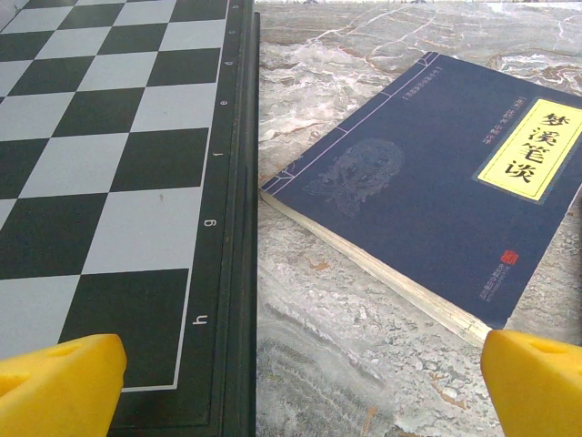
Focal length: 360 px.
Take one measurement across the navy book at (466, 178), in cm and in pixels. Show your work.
True size ≈ 12.9 cm
Opposite edges: (363, 106), (551, 238)
Size in the image = √((551 - 363)² + (238 - 106)²) = 230 px
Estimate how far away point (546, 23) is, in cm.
31.1
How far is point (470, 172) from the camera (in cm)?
19.0
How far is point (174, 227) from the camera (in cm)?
14.0
